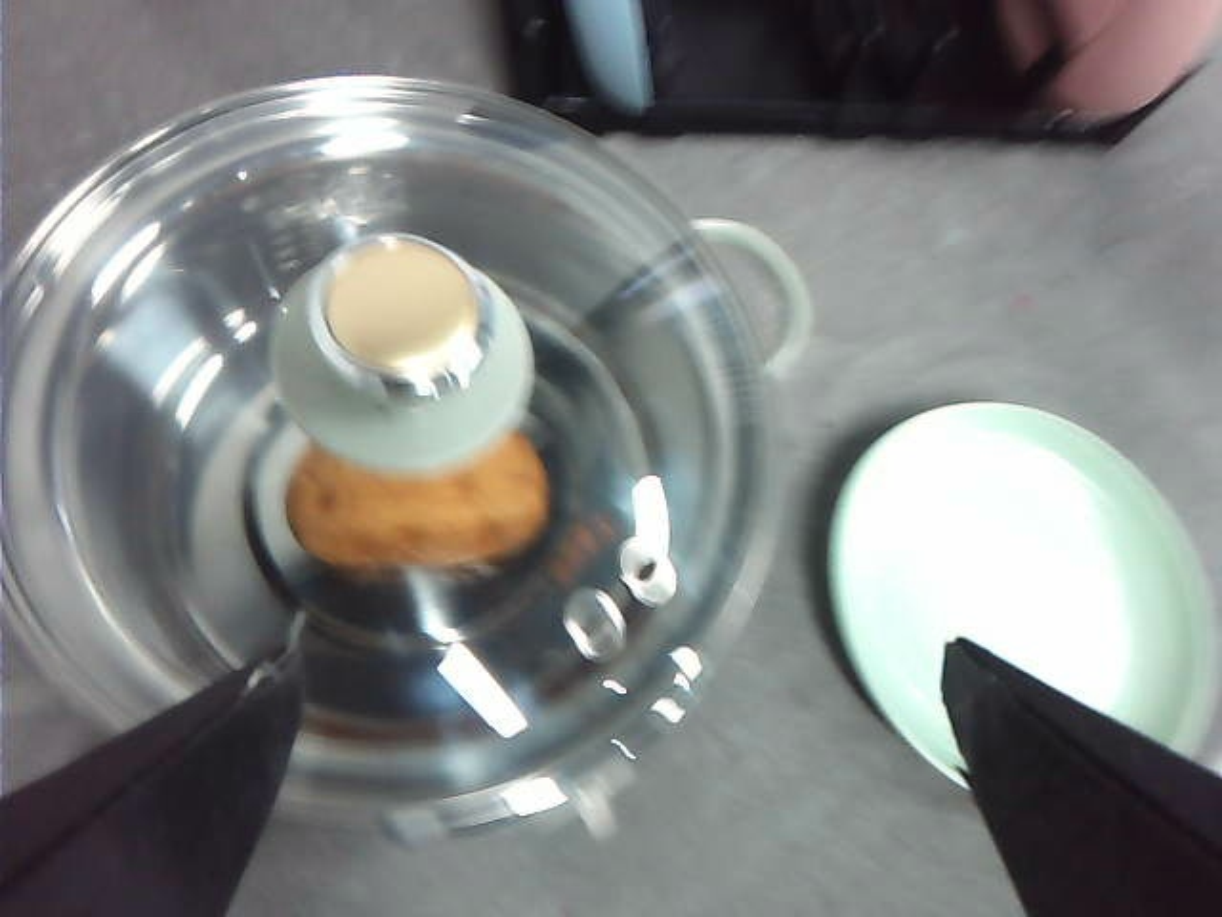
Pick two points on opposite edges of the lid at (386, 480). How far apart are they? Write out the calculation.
Actual size ≈ 24.5 cm
Edge pixels: (386, 79), (386, 816)
Apparent size = 816 − 79 = 737 px
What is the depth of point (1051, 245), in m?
0.540
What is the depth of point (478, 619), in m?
0.360
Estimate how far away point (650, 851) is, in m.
0.377
